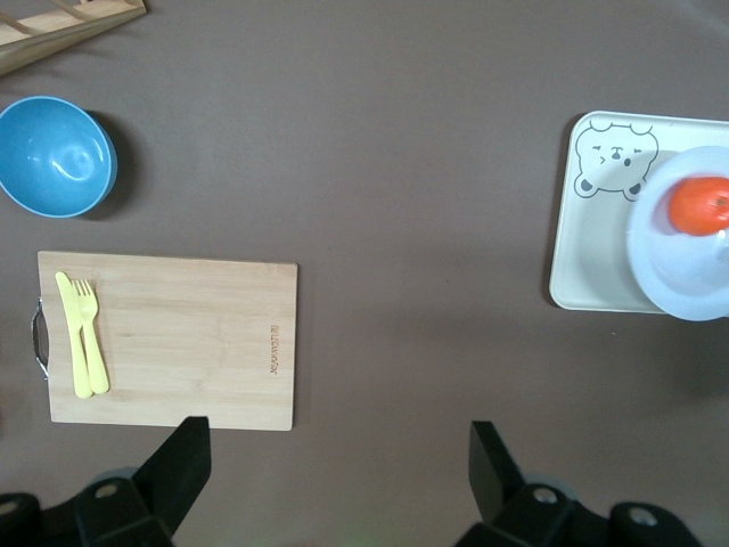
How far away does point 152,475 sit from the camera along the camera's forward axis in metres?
0.116

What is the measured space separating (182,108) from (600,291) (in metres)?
0.609

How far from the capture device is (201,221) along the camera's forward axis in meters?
0.573

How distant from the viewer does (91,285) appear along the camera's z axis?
0.567 m

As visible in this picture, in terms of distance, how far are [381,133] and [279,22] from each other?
181mm

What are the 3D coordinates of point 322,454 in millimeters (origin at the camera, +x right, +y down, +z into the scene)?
(-66, 257, 644)

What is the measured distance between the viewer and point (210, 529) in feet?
2.153

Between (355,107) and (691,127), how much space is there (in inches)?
17.75

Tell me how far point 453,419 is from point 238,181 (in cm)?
44.9

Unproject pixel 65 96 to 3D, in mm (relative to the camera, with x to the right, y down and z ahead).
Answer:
(-371, -223, 536)

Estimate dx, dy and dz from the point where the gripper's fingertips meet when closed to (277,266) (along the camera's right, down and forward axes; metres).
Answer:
(-0.108, -0.078, 0.412)

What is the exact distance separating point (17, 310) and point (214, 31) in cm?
44.4

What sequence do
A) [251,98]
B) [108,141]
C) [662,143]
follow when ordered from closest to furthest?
[108,141]
[251,98]
[662,143]

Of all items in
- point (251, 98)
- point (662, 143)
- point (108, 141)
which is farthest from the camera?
point (662, 143)

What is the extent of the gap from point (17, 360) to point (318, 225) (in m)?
0.448

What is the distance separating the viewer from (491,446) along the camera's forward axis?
5.17 inches

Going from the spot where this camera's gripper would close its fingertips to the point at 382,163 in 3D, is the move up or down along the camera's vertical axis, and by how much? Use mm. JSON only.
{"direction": "up", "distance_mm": 211}

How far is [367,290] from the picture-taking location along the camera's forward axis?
1.979 ft

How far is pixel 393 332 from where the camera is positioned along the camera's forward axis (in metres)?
0.617

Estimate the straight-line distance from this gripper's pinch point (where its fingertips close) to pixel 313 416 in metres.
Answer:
0.492

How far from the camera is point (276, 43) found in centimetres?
53.9

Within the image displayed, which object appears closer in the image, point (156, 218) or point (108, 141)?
point (108, 141)

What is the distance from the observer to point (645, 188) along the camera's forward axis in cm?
58.2

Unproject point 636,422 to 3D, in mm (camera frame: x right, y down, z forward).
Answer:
(407, 218, 664)

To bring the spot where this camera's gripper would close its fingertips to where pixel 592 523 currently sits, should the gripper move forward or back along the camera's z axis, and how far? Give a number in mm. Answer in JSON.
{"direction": "back", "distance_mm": 60}

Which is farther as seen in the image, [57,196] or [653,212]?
[653,212]

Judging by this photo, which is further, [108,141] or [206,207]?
[206,207]
